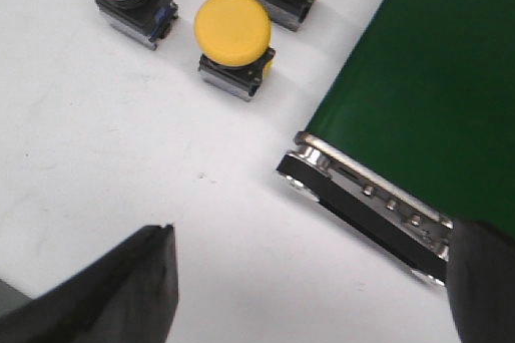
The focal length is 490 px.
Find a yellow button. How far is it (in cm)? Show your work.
Location: (232, 25)
Opposite edges: (194, 30), (270, 30)
Span in pixels = 270 - 194 = 76 px
True span ~ 3.7 cm
Depth = focal length * true span / span in pixels = 490 * 3.7 / 76 = 23.9 cm
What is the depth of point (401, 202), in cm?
24.6
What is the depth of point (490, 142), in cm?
25.7
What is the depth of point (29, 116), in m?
0.295
